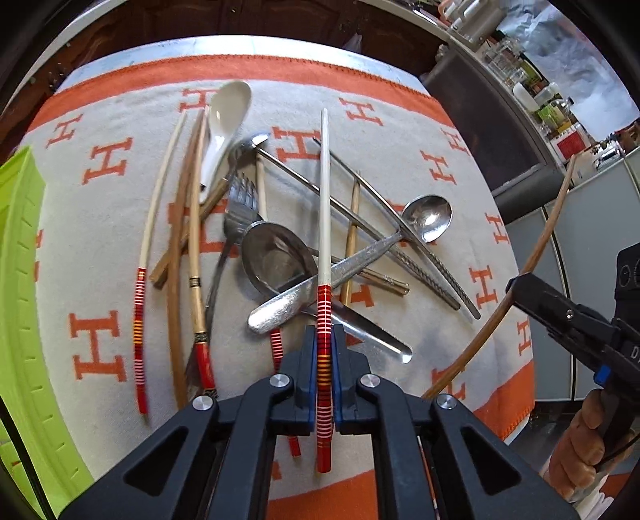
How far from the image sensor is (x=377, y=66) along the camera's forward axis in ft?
1.04

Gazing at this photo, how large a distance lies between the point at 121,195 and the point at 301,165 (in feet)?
0.48

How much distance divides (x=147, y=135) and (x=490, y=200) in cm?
42.1

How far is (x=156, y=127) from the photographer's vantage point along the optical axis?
0.505 ft

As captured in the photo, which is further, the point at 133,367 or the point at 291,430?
the point at 133,367

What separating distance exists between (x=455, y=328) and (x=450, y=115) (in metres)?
0.83

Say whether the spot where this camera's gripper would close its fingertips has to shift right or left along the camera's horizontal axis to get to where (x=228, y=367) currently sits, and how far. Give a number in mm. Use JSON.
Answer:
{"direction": "left", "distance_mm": 53}

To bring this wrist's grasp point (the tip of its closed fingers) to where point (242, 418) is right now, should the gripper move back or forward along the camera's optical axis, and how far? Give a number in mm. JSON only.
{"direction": "back", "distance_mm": 71}

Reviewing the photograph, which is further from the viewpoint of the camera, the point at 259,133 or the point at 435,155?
the point at 435,155

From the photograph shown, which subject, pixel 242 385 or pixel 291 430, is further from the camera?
pixel 242 385

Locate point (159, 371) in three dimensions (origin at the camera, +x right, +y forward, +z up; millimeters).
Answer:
(-95, 116, -60)

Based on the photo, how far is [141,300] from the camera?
12.1 cm

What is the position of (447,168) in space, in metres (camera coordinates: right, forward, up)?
(0.162, 0.261, 0.131)

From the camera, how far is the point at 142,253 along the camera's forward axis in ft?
0.42

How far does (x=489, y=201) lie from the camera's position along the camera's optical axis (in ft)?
0.93

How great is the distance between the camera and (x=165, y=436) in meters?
0.05

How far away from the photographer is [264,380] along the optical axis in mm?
79

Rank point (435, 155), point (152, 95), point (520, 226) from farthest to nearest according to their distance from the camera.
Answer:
1. point (520, 226)
2. point (435, 155)
3. point (152, 95)

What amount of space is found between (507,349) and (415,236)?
0.19 metres

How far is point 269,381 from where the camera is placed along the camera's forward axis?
78 mm

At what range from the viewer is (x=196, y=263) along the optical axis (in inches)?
5.11

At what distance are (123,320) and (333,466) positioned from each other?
16.8 centimetres

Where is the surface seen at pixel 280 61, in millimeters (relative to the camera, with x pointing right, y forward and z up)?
(-50, 228, 271)

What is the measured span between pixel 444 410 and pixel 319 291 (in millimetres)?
76

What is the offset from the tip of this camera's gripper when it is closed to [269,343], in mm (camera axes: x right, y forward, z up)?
(-30, 13, -9)

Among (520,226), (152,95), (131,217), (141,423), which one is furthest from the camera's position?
(520,226)

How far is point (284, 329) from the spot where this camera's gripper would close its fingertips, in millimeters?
28
